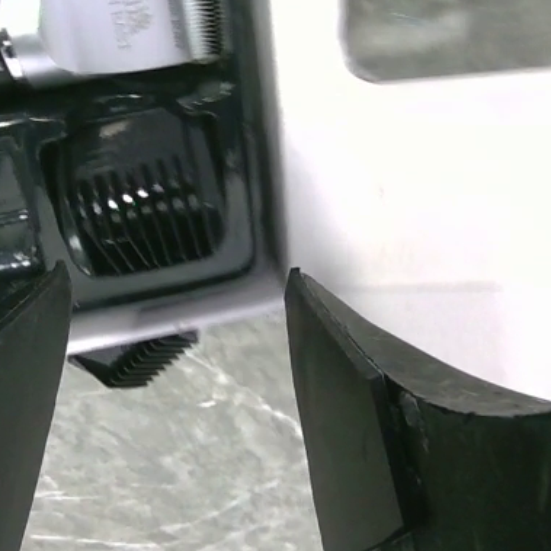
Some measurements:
How far is the seated guard located at column 144, row 211 from where the picture was taken? Reply in plain English. In camera coordinates, the seated guard located at column 144, row 211 has a depth of 181 millimetres.
Which way must you shift to be aligned with the seated guard located at column 144, row 211: left or right? Reply in plain English. To center on the seated guard located at column 144, row 211, the arm must translate left.
